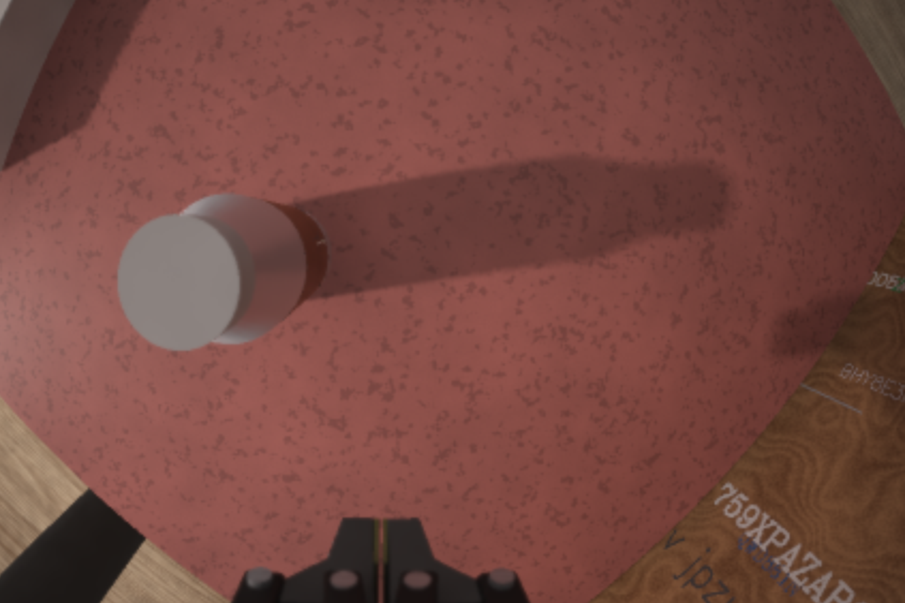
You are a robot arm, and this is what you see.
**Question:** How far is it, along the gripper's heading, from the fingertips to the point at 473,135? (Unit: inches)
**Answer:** 4.7 in.

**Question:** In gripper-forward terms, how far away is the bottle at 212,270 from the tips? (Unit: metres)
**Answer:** 0.006 m.

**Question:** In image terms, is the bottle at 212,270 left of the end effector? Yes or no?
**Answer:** Yes.

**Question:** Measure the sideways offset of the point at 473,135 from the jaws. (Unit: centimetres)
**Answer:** Right 4.0 cm.

